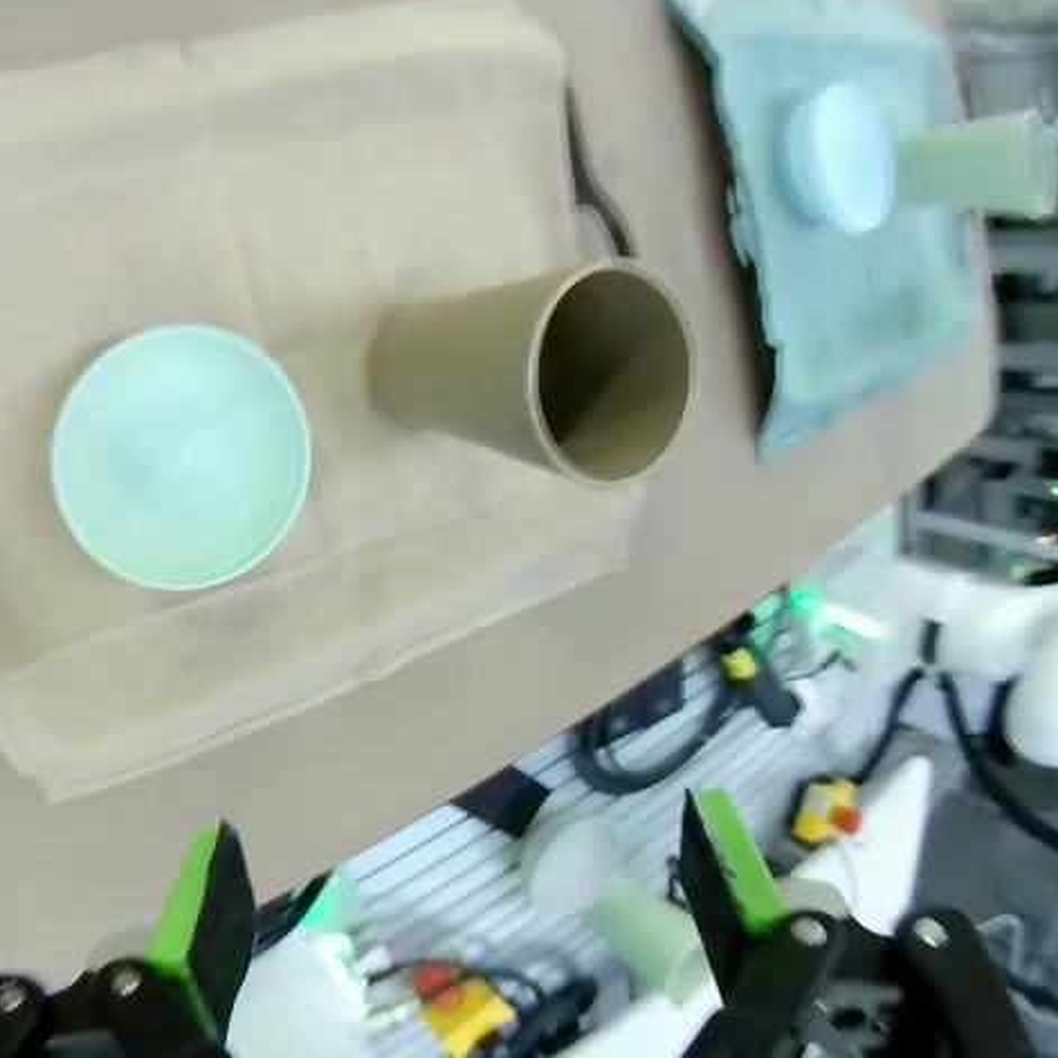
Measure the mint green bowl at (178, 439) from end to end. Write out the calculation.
True span ≈ 12.2 cm
Opposite edges: (180, 326), (180, 589)
Span in the image = 589 − 326 = 263 px
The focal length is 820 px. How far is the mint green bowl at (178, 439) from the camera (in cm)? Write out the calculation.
Depth = focal length × true span / span in the image = 820 × 12.2 / 263 = 38.0 cm
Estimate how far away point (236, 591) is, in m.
0.43
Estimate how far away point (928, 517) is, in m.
2.05
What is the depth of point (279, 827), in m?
0.49
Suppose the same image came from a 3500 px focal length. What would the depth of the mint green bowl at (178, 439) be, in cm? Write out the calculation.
Depth = focal length × true span / span in the image = 3500 × 12.2 / 263 = 162.4 cm
